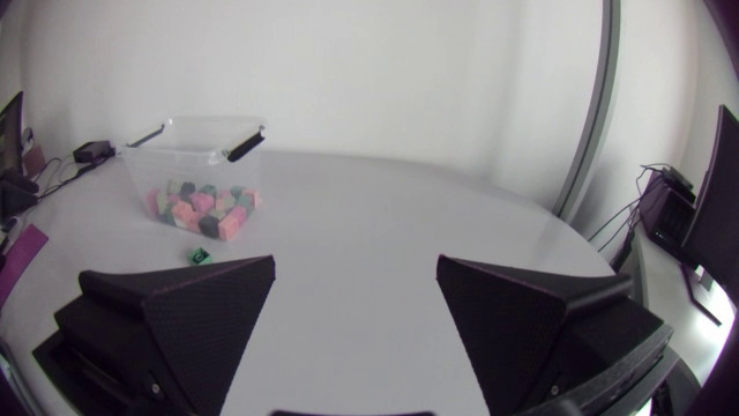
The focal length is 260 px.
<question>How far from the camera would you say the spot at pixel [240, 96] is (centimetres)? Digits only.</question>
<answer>69.0</answer>
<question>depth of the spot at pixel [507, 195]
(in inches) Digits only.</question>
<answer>24.9</answer>
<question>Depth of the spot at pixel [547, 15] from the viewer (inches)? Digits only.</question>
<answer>19.1</answer>
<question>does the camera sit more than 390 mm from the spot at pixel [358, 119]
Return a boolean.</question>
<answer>true</answer>
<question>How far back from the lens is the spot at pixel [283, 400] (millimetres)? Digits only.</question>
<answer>212</answer>
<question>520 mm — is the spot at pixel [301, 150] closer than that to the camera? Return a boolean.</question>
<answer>false</answer>
